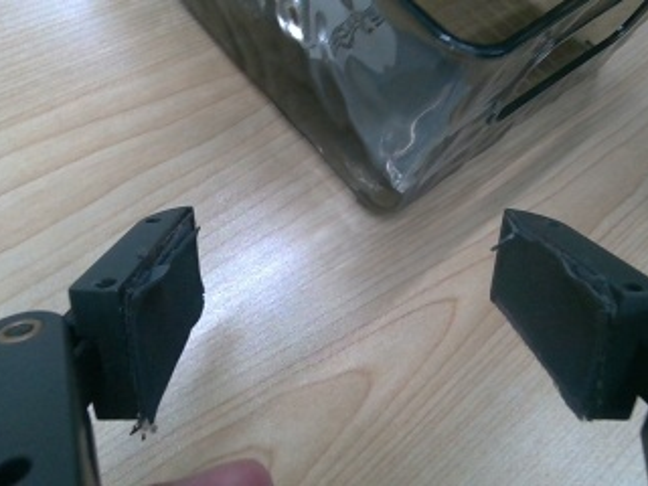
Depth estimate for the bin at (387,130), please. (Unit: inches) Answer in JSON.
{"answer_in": 4.9}
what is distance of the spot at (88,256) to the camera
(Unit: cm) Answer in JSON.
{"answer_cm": 13.7}
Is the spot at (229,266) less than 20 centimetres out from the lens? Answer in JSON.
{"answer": true}
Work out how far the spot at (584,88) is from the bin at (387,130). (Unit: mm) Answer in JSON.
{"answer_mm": 132}
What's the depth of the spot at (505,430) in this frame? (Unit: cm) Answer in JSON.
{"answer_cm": 13.3}
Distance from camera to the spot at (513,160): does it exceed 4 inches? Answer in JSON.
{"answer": true}
